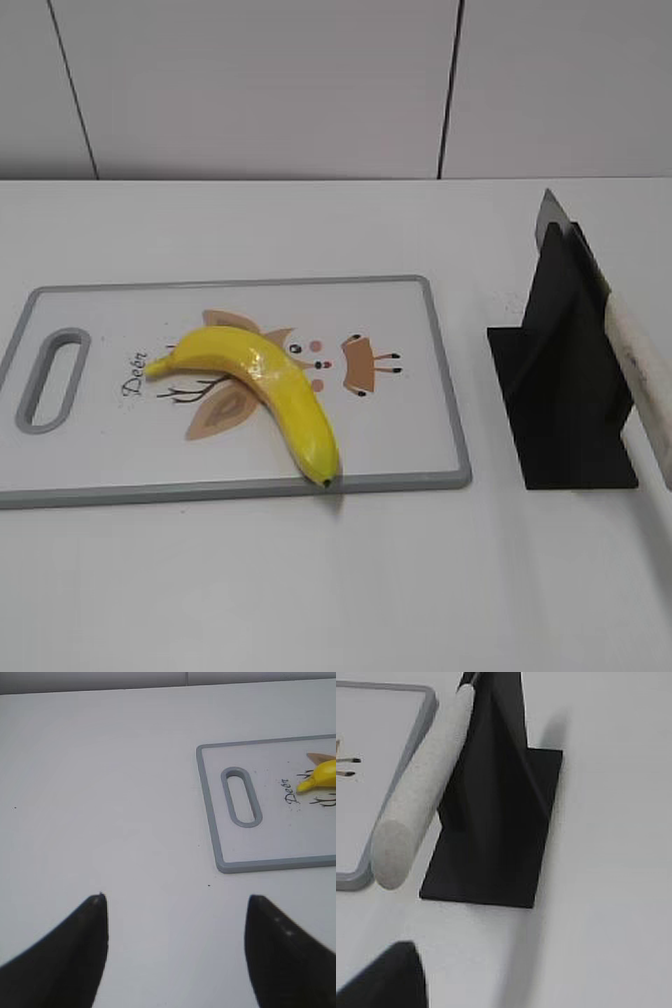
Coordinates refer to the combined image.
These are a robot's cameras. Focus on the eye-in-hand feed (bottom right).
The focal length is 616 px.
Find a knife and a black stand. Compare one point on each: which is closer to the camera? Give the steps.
Knife: pixel (424, 789), depth ~ 28.5 cm
Black stand: pixel (492, 833), depth ~ 41.2 cm
Depths: 28.5 < 41.2
Answer: knife
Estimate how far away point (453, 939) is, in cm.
40.2
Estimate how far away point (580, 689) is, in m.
0.561
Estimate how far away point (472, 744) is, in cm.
34.7
